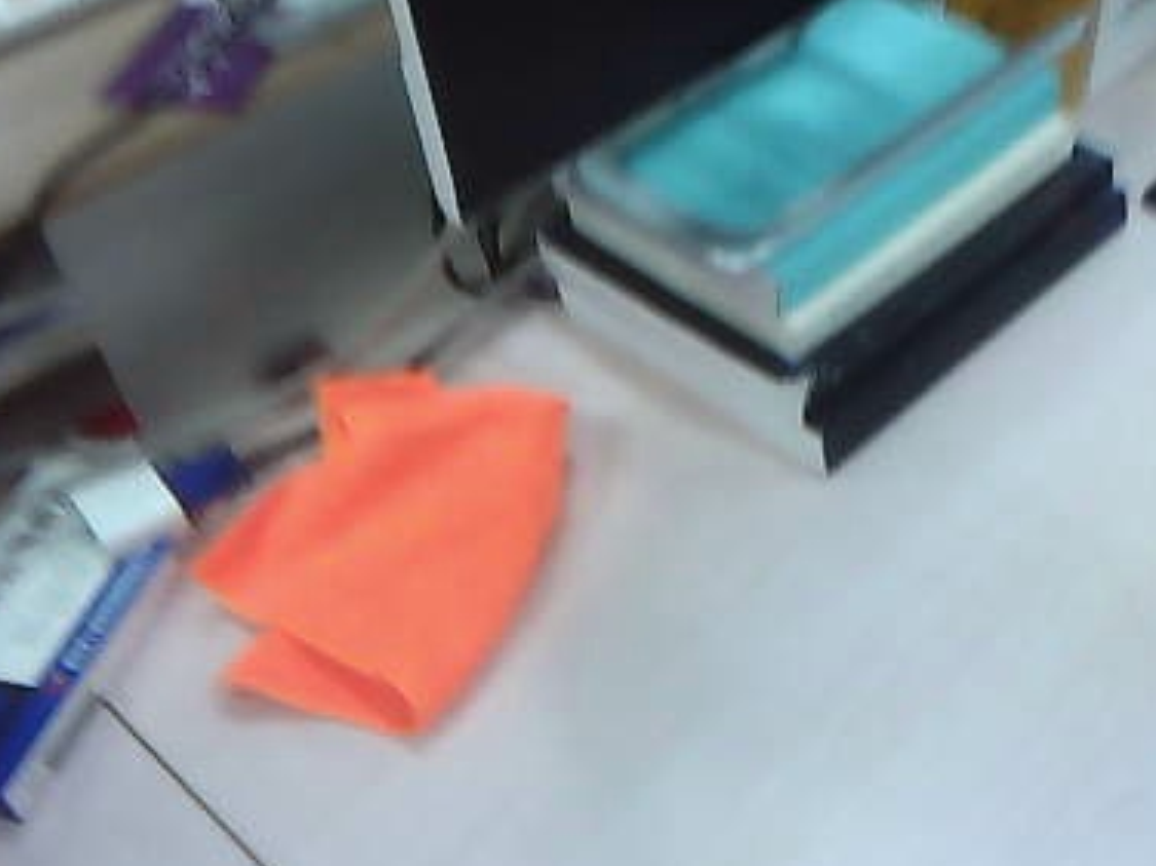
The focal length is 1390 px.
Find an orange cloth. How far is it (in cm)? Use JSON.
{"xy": [383, 562], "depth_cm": 67.5}
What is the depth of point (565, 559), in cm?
70.8
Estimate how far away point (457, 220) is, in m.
0.603
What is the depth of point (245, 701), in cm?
65.4
